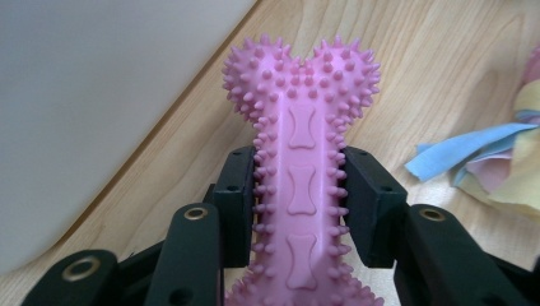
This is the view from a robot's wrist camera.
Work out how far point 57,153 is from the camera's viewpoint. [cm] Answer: Roughly 9.7 cm
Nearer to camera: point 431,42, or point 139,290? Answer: Point 139,290
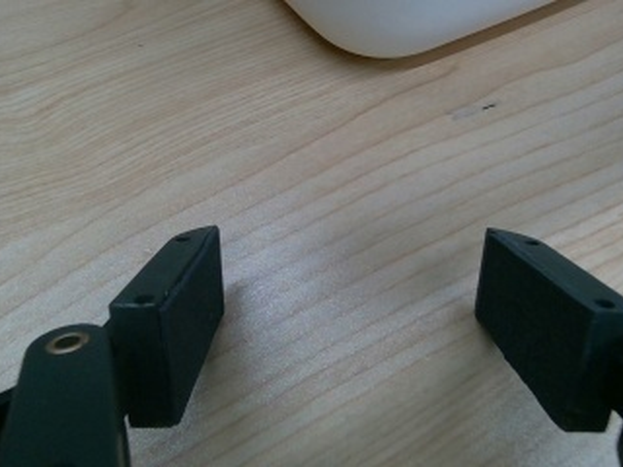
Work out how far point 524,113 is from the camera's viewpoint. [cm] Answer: Roughly 14.2 cm
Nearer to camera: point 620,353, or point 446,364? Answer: Point 620,353
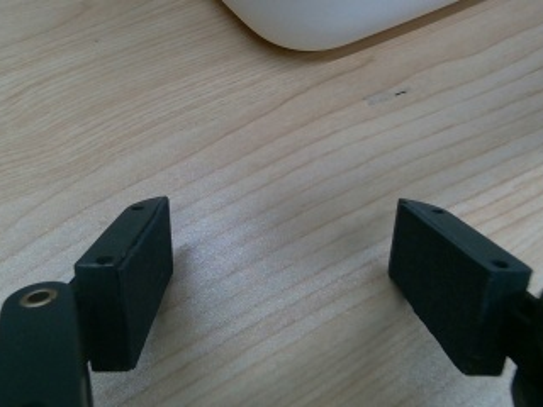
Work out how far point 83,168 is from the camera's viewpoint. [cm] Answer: Roughly 12.1 cm
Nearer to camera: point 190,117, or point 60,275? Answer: Point 60,275
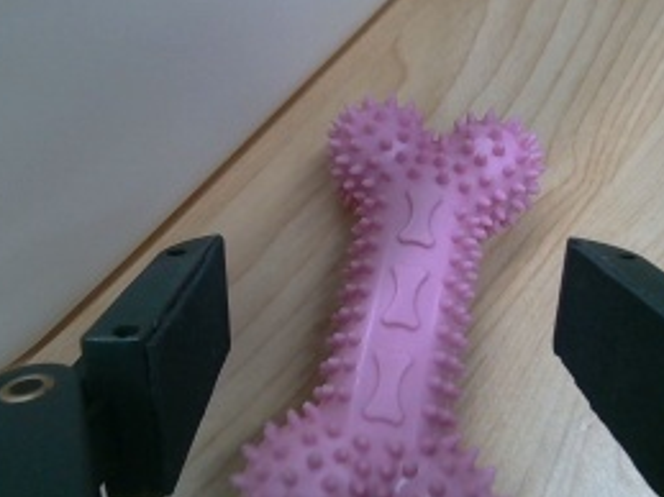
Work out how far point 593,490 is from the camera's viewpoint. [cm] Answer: Roughly 13.4 cm
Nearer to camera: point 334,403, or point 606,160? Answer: Point 334,403
